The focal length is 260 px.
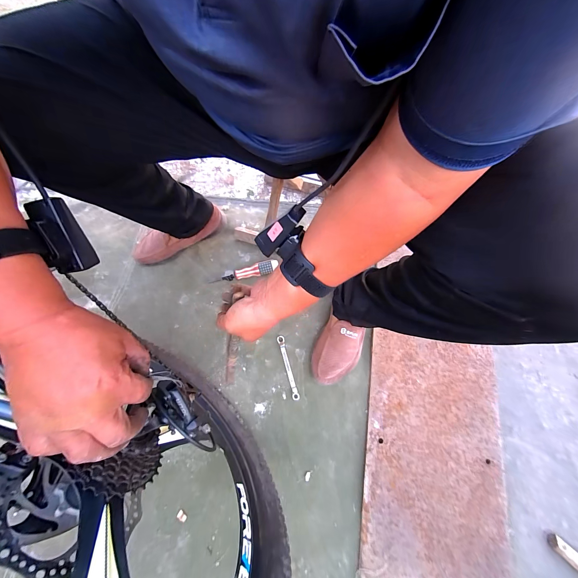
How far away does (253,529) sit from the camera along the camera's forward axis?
36.4 centimetres

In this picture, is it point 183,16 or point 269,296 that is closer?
point 183,16

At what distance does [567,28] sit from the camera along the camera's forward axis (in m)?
0.100

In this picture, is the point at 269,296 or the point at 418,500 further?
the point at 418,500

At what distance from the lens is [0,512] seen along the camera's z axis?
10.16 inches

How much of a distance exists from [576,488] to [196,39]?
0.849m

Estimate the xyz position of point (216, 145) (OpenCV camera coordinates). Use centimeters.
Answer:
(-9.8, -19.4, 35.7)

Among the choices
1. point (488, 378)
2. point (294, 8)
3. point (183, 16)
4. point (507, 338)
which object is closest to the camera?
point (294, 8)

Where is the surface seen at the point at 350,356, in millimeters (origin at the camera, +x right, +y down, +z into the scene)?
(130, 142, 559)

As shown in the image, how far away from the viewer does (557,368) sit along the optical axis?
1.874ft

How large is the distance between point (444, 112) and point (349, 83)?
0.061 meters

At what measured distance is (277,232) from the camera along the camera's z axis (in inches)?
12.08

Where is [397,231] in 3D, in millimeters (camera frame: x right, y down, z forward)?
(94, -49, 227)

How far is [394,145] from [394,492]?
581mm

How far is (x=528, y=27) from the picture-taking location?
104 mm

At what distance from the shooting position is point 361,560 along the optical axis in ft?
1.513

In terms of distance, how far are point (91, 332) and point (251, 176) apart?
0.709 m

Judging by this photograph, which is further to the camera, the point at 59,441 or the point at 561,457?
the point at 561,457

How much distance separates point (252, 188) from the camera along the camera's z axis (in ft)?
2.599

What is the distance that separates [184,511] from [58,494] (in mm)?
286

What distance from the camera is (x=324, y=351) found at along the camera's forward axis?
0.559 m

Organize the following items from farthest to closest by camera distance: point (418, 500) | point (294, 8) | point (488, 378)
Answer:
1. point (488, 378)
2. point (418, 500)
3. point (294, 8)

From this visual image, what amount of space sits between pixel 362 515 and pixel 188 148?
0.687 m
